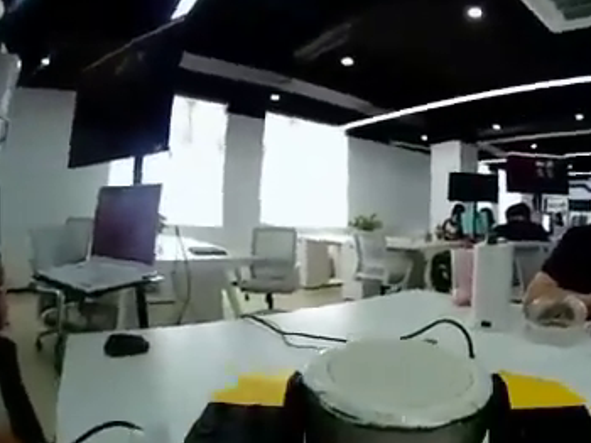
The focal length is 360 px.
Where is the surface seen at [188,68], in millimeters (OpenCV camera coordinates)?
(-1508, -1933, 4233)

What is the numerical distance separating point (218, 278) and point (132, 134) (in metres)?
1.938

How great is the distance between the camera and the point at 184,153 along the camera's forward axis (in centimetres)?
466.0

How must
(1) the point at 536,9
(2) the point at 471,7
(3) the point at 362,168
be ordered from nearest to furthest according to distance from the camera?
(1) the point at 536,9, (2) the point at 471,7, (3) the point at 362,168

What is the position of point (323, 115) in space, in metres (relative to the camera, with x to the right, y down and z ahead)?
(0.426, -1.784, 5.857)

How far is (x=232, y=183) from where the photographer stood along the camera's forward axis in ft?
16.496

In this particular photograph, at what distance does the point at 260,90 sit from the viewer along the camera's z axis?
16.782 feet

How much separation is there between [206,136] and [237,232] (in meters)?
1.408

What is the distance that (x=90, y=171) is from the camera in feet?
13.154

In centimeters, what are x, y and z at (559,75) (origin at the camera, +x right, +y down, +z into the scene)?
(305.4, -181.3, 313.1)

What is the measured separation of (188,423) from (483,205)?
13.043 ft

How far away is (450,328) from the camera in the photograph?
2.553 feet

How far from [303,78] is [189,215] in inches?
94.38

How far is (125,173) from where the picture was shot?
4.206 metres

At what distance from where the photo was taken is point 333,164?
233.86 inches

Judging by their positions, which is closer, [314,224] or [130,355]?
[130,355]

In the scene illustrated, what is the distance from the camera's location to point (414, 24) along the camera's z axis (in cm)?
303.0

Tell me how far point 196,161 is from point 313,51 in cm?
210.4

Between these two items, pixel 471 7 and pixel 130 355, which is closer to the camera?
pixel 130 355

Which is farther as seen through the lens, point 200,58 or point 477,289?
point 200,58

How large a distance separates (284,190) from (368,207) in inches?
60.52

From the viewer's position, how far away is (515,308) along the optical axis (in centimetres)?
90.2

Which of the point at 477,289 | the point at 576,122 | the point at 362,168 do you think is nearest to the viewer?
the point at 477,289
